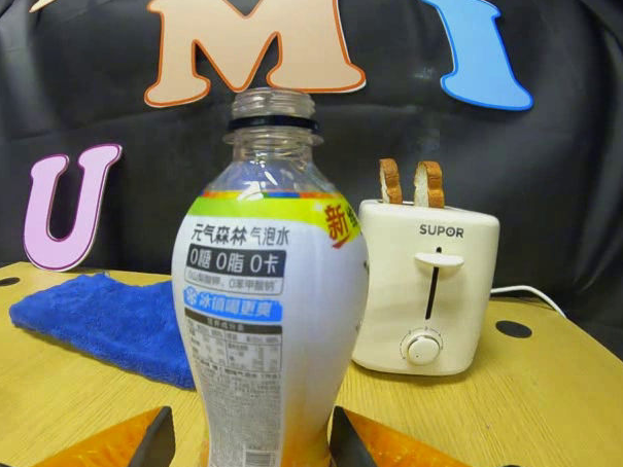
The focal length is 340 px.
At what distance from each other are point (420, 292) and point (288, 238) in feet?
0.661

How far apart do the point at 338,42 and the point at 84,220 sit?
60.0cm

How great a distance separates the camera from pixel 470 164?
0.464 meters

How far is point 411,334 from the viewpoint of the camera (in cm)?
25.6

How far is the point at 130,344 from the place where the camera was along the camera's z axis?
10.24 inches

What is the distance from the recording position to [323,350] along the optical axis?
8.5 centimetres

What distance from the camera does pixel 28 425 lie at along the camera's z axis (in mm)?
134

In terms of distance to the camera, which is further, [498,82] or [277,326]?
[498,82]

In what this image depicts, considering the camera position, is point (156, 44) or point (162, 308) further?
point (156, 44)

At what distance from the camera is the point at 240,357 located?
81mm

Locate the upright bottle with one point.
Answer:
(269,310)

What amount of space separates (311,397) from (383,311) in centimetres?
18.5

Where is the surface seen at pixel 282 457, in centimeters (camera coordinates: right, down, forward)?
(-0.7, 9.0, 9.3)

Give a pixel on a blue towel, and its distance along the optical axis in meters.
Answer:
[104, 325], 0.279 meters

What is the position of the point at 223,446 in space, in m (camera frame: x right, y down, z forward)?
(-0.029, 0.088, 0.094)

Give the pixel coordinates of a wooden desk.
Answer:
(557, 412)

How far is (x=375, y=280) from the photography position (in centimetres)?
26.5

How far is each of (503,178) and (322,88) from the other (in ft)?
1.044

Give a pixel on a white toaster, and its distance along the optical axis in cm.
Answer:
(426, 294), 25.0 cm

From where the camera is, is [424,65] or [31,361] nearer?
[31,361]

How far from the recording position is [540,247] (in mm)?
459
